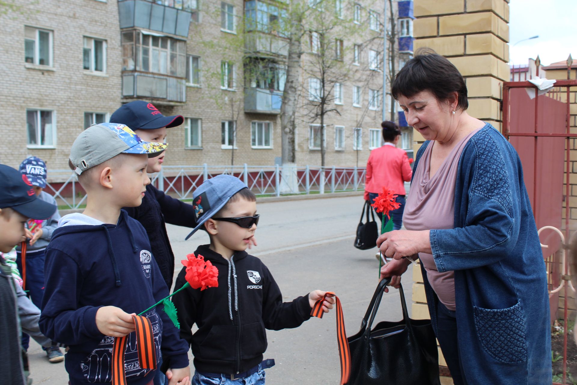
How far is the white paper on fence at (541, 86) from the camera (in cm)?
322.9
